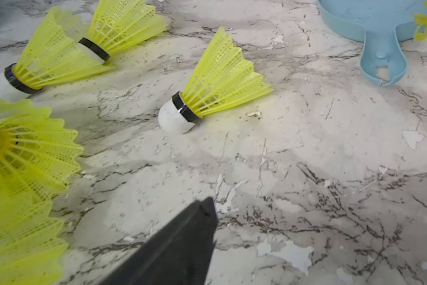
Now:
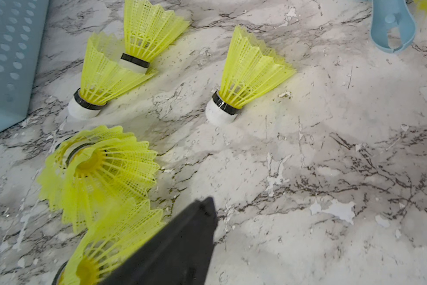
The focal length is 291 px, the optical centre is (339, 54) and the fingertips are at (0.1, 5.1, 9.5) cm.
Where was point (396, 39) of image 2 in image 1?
[385, 70]
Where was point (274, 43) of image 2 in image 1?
[254, 63]
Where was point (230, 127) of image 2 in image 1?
[182, 138]
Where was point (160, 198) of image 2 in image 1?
[66, 208]
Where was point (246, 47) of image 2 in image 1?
[227, 46]
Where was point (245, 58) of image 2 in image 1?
[222, 58]
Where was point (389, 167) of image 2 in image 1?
[360, 211]
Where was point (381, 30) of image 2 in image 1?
[371, 63]
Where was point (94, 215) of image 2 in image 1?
out of view
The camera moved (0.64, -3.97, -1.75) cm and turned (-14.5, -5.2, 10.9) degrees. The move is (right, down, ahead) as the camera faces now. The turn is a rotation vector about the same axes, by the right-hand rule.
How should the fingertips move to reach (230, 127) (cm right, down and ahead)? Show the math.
Match in image 1: (182, 138)
Lens distortion: small
Corrected for the turn = (182, 138) rotated by (14.5, 5.2, -10.9) degrees = (231, 84)
Shift in y = 84 - 127 = -43 px
Pixels from centre = 84 - 54 = 30 px
Depth = (focal length · move down - pixels from centre · move ahead) / shift = (291 · (-3.97) - 30 · (-1.75)) / (-43) = (-1155.27 - (-52.5)) / (-43) = -1102.77 / (-43) = 25.6 cm
Right of the camera ≈ -9.6 cm
Down from the camera ≈ 6.1 cm
From the fingertips = (right, down, depth) - fingertips = (-9.6, 6.1, 25.6) - (0.1, 5.1, 9.5) = (-9.7, 1.0, 16.1) cm
Would the fingertips close on that exact spot? no
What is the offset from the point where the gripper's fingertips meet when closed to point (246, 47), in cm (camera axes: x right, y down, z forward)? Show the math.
Match in image 1: (227, 46)
Lens distortion: small
Corrected for the turn = (227, 46) rotated by (14.5, 5.2, -10.9) degrees = (247, -9)
Shift in y = -9 - 47 = -56 px
Pixels from centre = -9 - 54 = -63 px
Depth = (focal length · move down - pixels from centre · move ahead) / shift = (291 · (-3.97) - (-63) · (-1.75)) / (-56) = (-1155.27 - 110.25) / (-56) = -1265.52 / (-56) = 22.6 cm
Right of the camera = (x - centre x) · depth / focal length = (246 - 339) · 22.6 / 291 = -7.2 cm
Down from the camera = (y - centre y) · depth / focal length = (47 - 54) · 22.6 / 291 = -0.5 cm
From the fingertips = (right, down, depth) - fingertips = (-7.2, -0.5, 22.6) - (0.1, 5.1, 9.5) = (-7.3, -5.6, 13.1) cm
Would the fingertips close on that exact spot? no
